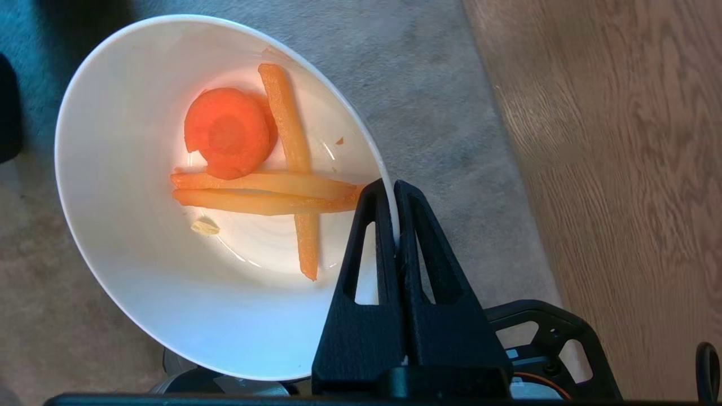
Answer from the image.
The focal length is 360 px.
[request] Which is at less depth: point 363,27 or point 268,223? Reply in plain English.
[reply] Point 268,223 is closer.
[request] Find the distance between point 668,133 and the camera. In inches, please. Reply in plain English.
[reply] It's roughly 27.0 inches from the lens.
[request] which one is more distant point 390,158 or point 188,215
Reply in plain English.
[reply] Point 390,158, I'd say.
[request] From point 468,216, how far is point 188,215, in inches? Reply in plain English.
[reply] ~26.4 inches
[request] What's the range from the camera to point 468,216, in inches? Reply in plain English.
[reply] It's about 30.0 inches away.
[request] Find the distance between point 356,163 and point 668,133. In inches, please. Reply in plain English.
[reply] About 32.0 inches.
